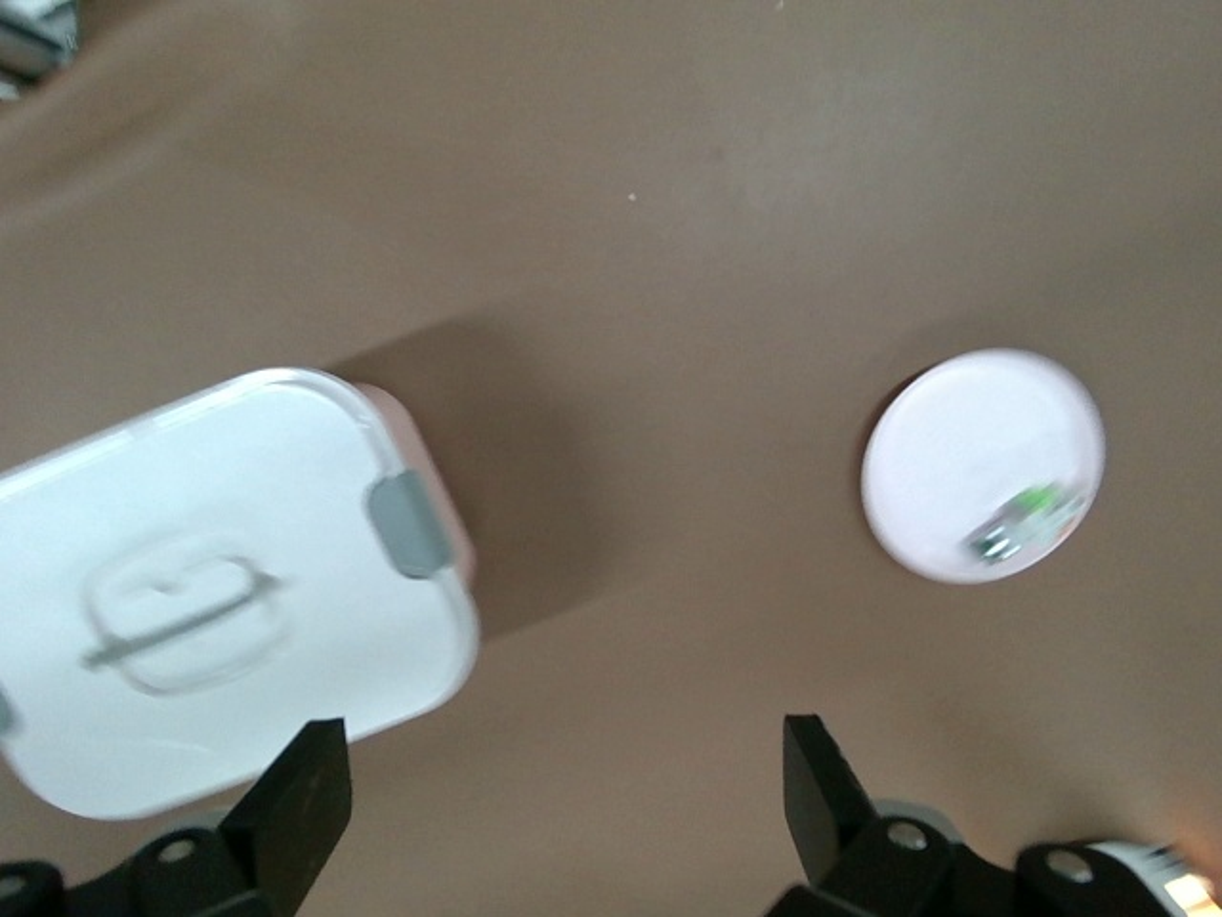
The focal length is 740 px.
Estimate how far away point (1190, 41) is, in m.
0.522
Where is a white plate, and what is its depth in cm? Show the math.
Position in the image: (995, 425)
Edges: (863, 466), (1102, 466)
Apparent size = 1102 − 863 = 239 px
True size ≈ 18.7 cm
Depth = focal length × true size ÷ apparent size = 740 × 18.7 ÷ 239 = 57.9 cm
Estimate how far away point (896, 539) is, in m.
0.596
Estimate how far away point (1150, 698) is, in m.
0.639
